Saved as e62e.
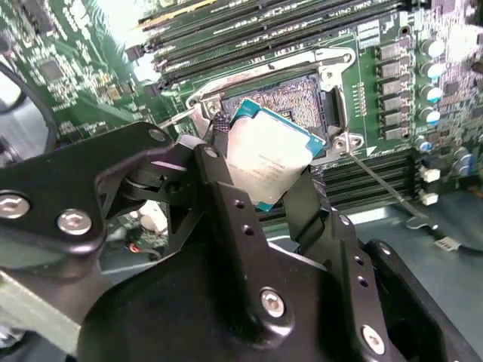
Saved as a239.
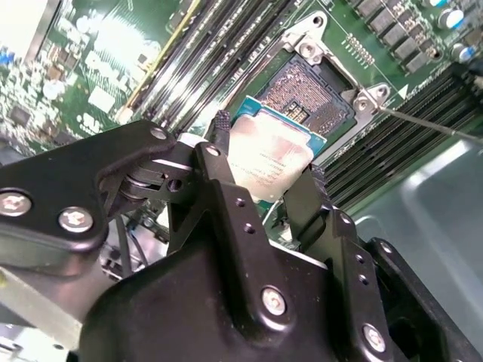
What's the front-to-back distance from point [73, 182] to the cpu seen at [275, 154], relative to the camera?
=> approximately 3.0 inches
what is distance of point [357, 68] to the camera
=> approximately 6.6 inches
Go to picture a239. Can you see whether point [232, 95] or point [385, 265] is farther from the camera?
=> point [232, 95]
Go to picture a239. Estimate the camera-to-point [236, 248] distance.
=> approximately 2.7 inches
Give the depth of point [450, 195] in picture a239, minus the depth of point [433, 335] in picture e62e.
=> 3.8 inches
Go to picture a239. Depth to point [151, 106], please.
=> approximately 7.0 inches
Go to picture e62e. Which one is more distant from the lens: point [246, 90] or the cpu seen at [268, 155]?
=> point [246, 90]
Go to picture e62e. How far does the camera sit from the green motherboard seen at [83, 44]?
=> approximately 6.6 inches
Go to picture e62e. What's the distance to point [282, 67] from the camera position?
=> approximately 6.8 inches
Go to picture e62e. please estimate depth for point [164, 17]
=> approximately 6.2 inches
